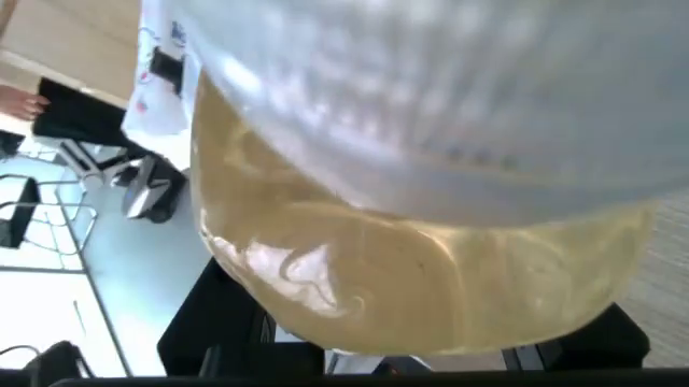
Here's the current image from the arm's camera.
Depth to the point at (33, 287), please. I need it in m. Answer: ~2.39 metres.
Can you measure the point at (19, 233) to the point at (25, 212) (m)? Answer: ~0.16 metres.
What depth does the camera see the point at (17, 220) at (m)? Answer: ~2.54 metres.
